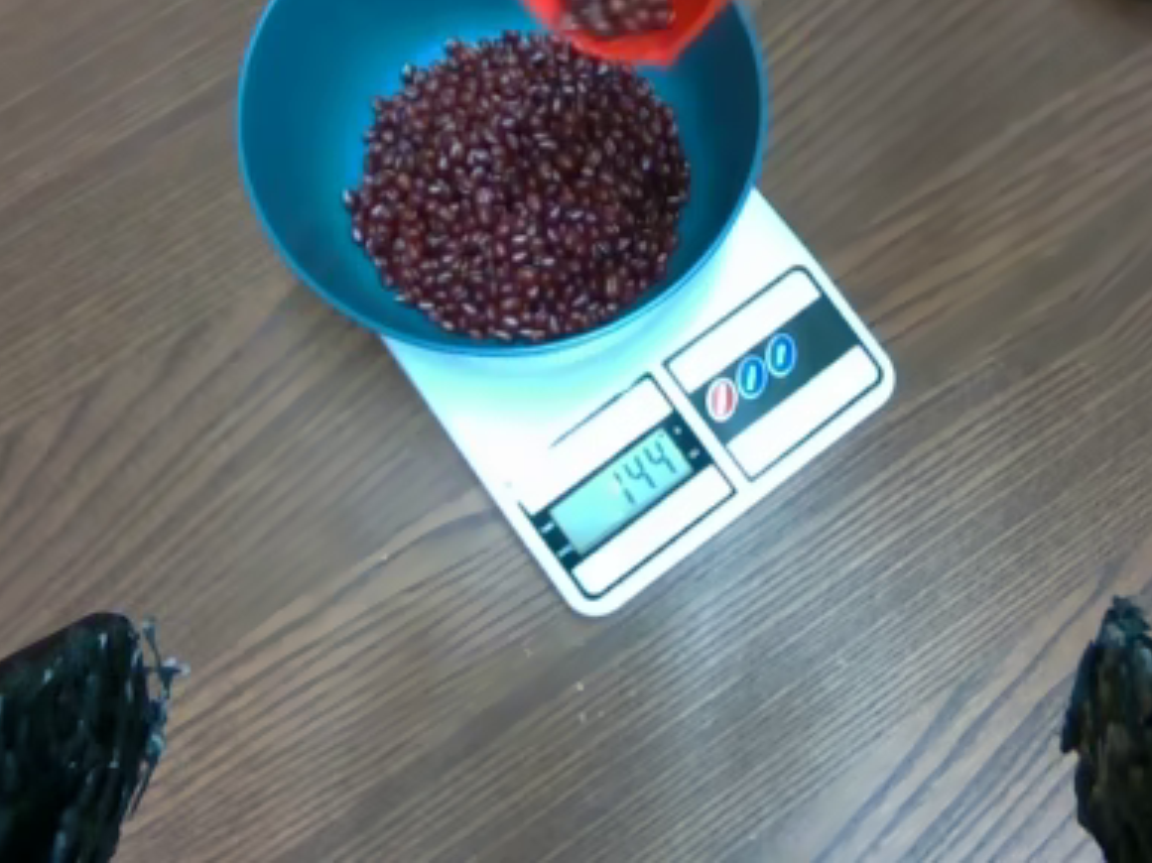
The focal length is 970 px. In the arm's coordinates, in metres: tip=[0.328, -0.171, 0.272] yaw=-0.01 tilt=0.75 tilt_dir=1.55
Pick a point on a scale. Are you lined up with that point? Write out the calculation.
Scale: pixel (695, 462)
Spot straight below the gripper: (609, 633)
Error right in the image ~ 0.030 m
Error up in the image ~ 0.061 m
Image right, in the arm's axes = (cos(yaw), sin(yaw)) = (cos(-0.01), sin(-0.01)) = (1.000, -0.010)
Image up, in the arm's axes = (-sin(yaw), cos(yaw)) = (0.010, 1.000)
Move = error right * image right + error up * image up = 0.030 * (1.000, -0.010) + 0.061 * (0.010, 1.000) = (0.031, 0.061) m
Target = tip + move = (0.328, -0.171) + (0.031, 0.061) = (0.359, -0.110) m
Distance to move = sqrt(0.031**2 + 0.061**2) = 0.068 m
Lined up (within 0.02 m)? 0.068 >= 0.02, so no
